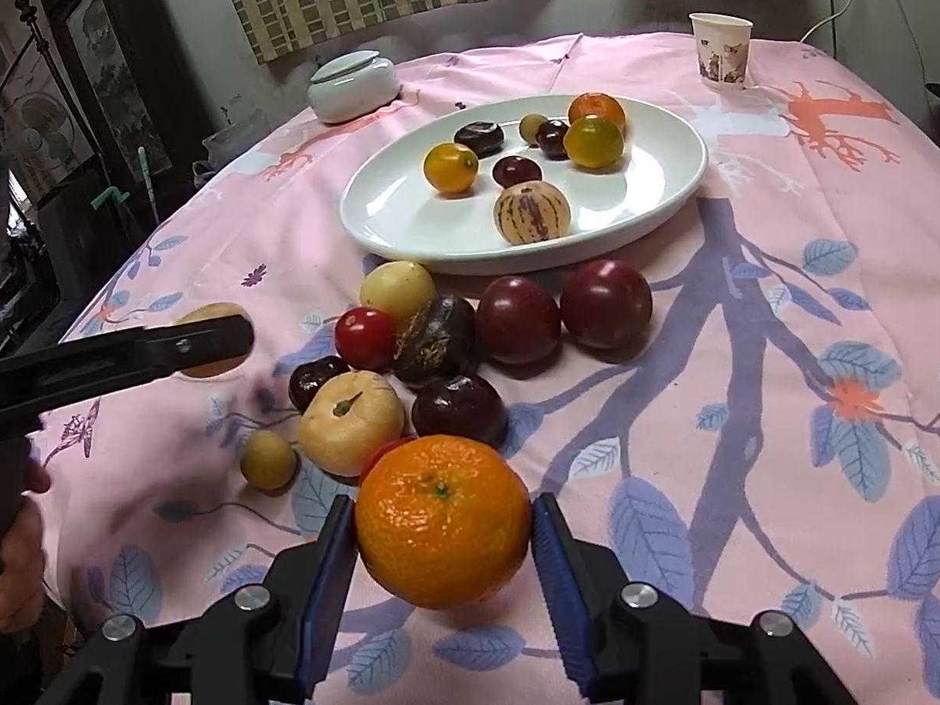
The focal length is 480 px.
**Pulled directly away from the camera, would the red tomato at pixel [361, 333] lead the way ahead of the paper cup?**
No.

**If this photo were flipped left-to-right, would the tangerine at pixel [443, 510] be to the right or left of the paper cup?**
Right.

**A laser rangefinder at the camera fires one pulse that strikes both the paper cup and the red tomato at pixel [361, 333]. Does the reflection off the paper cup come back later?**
Yes.

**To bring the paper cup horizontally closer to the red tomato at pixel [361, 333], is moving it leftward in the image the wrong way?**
No.

